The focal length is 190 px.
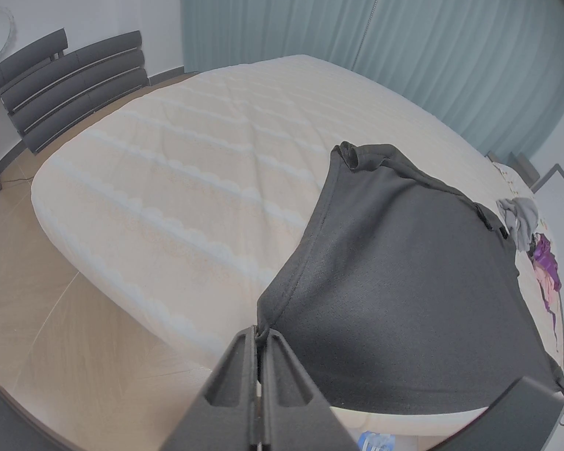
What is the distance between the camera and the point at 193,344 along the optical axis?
13.0 cm

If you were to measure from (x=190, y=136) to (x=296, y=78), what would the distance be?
503 mm

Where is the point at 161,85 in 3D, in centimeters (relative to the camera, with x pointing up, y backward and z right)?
(136.3, -135.0, -109.2)

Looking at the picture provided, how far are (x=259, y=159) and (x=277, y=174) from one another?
0.035 m

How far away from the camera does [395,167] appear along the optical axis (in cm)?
29.1

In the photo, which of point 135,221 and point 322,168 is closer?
point 135,221

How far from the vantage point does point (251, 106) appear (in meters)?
0.343

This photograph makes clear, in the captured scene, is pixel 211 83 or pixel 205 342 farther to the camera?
pixel 211 83

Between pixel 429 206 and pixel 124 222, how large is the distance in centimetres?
42.9

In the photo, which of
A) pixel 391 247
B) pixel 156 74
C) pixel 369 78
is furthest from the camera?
pixel 156 74

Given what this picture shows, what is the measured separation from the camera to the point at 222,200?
204 mm

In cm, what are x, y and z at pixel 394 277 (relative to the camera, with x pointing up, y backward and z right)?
(-5.4, -18.7, 12.3)

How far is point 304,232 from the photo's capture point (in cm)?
20.8

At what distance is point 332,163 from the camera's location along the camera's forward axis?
0.895ft

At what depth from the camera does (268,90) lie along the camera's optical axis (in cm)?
42.1

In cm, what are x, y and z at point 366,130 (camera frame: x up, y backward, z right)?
(21.8, -40.1, 19.8)

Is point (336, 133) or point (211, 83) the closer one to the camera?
point (336, 133)

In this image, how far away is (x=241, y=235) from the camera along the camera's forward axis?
0.613 ft

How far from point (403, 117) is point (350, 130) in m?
0.429

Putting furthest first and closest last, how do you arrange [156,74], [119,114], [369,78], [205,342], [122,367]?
[156,74] > [369,78] > [122,367] > [119,114] > [205,342]

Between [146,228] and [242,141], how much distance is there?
18.4 centimetres

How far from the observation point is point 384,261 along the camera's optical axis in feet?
0.644

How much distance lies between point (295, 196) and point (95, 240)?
0.770 feet
